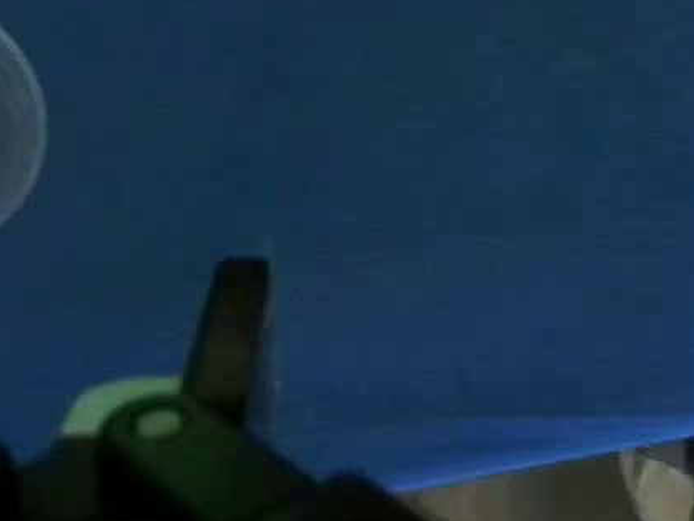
depth of pixel 293,227
(a) 200 cm
(b) 47 cm
(c) 97 cm
(d) 23 cm

(b)

Camera-to-pixel 646,107 range?
(a) 46 cm
(b) 27 cm
(c) 137 cm
(d) 80 cm

(a)

Please tell me the depth of pixel 350,318 as seen from the camera.
(a) 22 cm
(b) 48 cm

(b)

